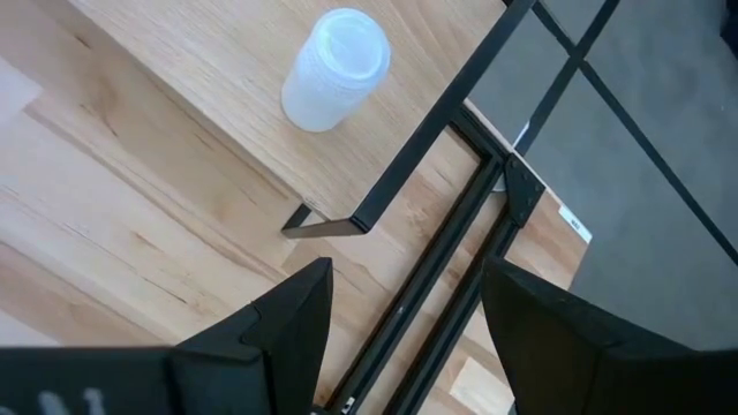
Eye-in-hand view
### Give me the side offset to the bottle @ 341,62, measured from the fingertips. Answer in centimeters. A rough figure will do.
2 cm left to line up with the bottle @ 341,62.

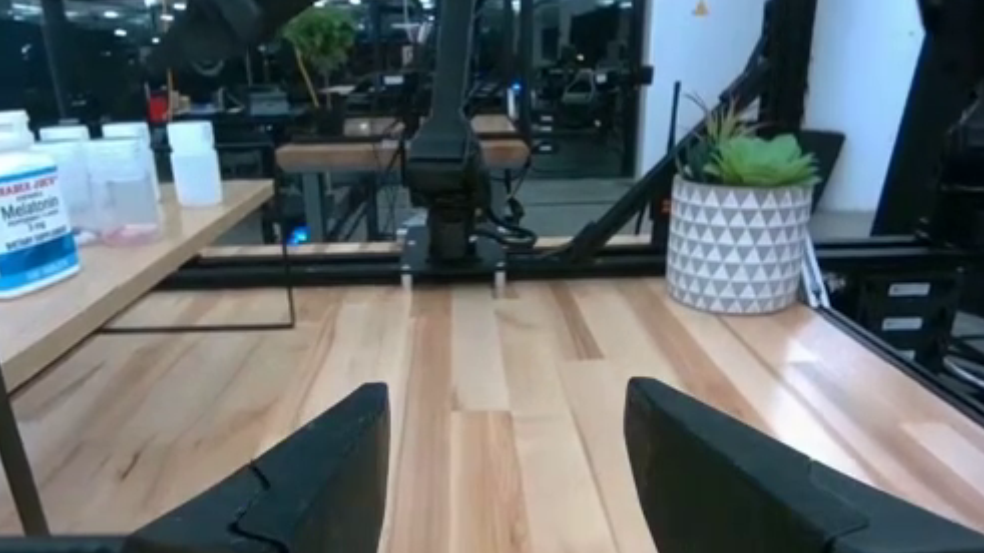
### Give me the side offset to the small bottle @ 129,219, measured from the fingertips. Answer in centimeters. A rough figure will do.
21 cm left to line up with the small bottle @ 129,219.

